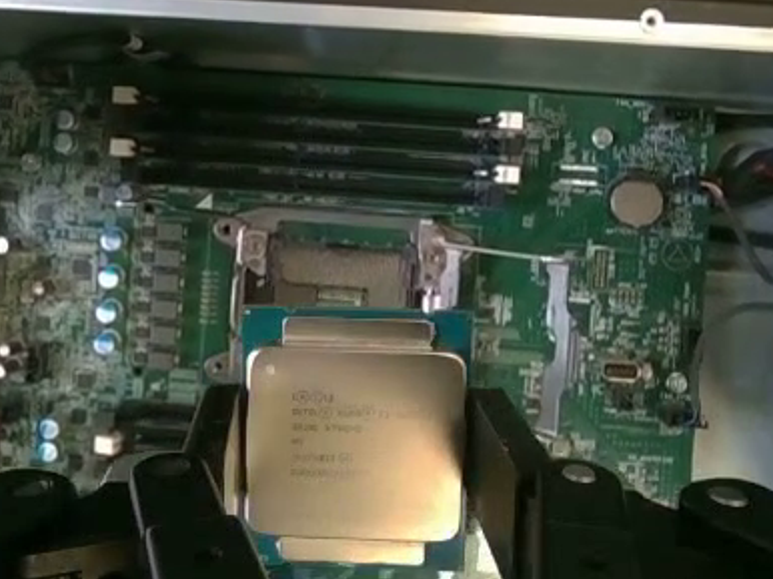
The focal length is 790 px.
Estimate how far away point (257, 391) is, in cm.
14.1
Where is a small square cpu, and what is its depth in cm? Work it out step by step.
Position in the image: (355, 393)
Edges: (353, 561), (356, 311)
Apparent size = sqrt((356 - 353)**2 + (561 - 311)**2) = 250 px
Actual size ~ 4.4 cm
Depth = focal length * actual size / apparent size = 790 * 4.4 / 250 = 13.9 cm
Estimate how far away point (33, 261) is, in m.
0.32
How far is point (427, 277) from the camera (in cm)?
31.0
